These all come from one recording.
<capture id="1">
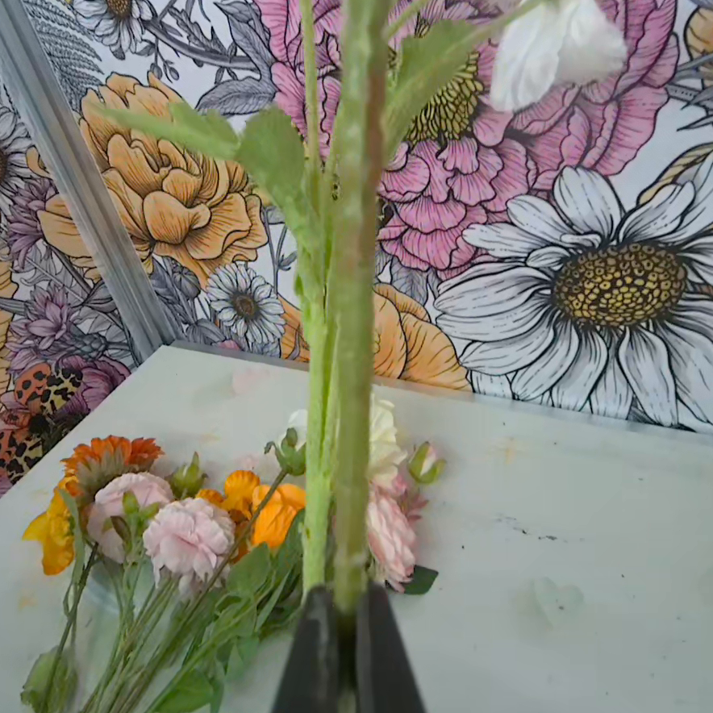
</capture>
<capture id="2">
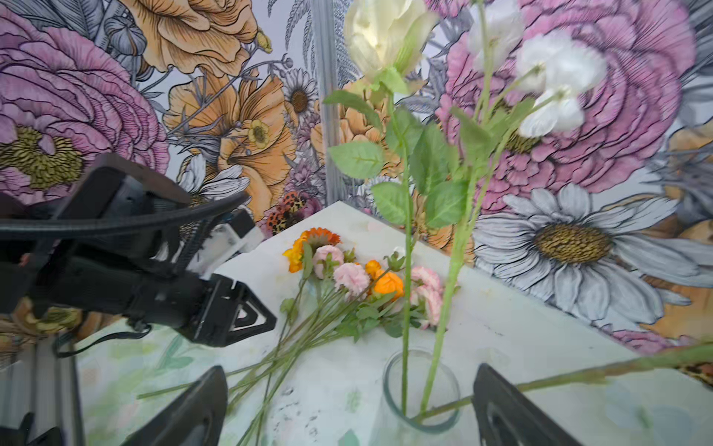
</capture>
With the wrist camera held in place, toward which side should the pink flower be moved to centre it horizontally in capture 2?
left

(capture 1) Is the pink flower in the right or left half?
left

